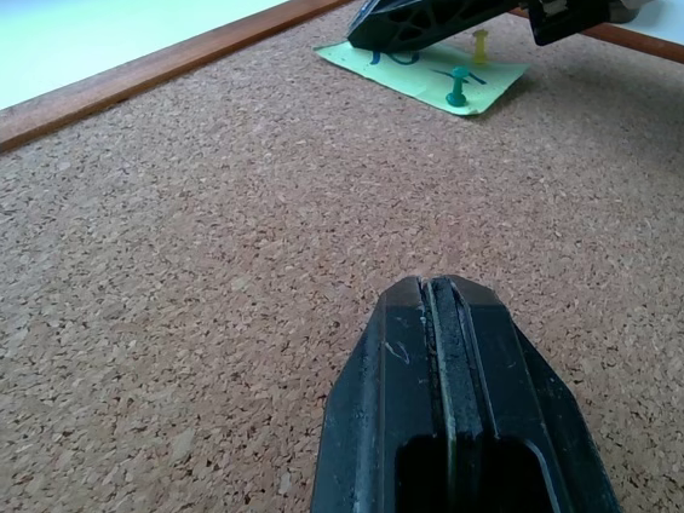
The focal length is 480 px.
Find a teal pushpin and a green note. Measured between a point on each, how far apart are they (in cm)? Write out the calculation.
Teal pushpin: at (455, 97), depth ≈ 18.5 cm
Green note: at (420, 75), depth ≈ 19.9 cm
Gap across the image ≈ 1.9 cm
Depth gap = 19.9 − 18.5 = 1.4 cm
Distance = √(gap across the image² + depth gap²) = √(1.9² + 1.4²) = 2.4 cm
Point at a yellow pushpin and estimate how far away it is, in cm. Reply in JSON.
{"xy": [480, 57], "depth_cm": 21.5}
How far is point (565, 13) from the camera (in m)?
0.180
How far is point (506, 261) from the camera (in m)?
0.130
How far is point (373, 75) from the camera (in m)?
0.196
